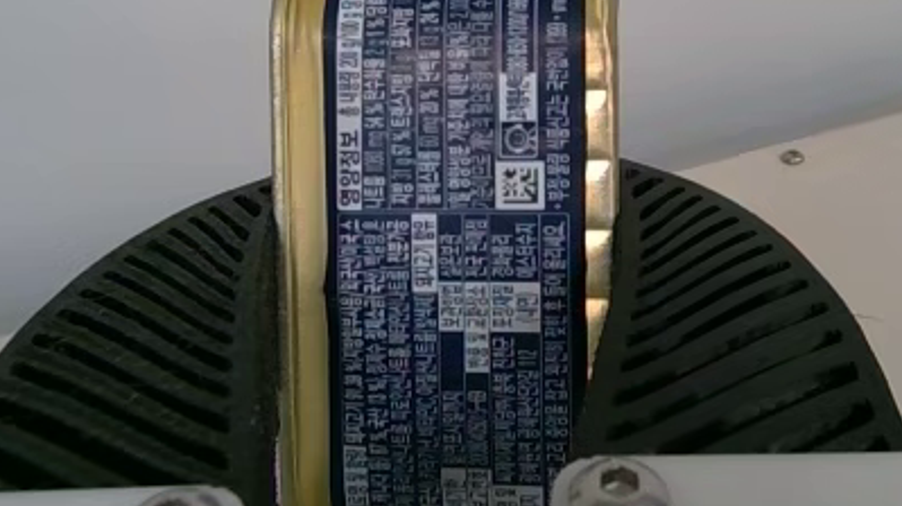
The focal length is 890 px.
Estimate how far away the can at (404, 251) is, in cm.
11.5
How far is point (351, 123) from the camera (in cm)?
11.3
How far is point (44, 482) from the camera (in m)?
0.076
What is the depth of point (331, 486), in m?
0.116
